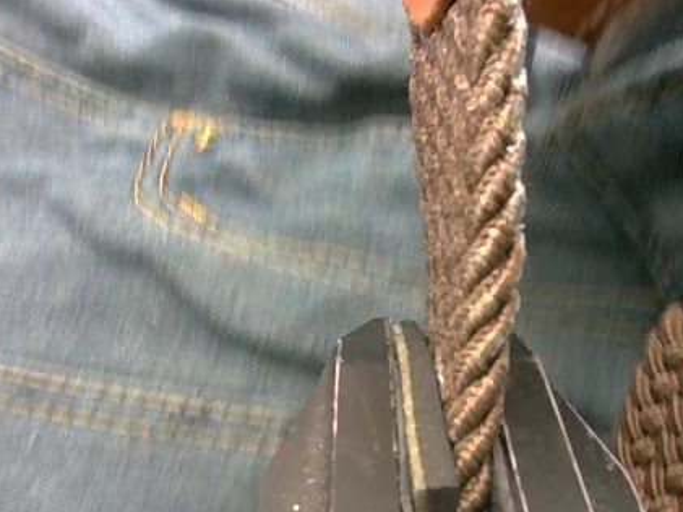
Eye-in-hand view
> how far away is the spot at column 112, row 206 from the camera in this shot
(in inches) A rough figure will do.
6
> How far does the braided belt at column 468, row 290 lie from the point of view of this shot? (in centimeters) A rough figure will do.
6
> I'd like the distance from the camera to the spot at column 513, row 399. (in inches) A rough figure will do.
3
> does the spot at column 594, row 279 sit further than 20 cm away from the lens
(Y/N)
N.
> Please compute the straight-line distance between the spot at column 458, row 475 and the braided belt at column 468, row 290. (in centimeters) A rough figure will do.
2
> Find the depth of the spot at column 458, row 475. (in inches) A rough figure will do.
2
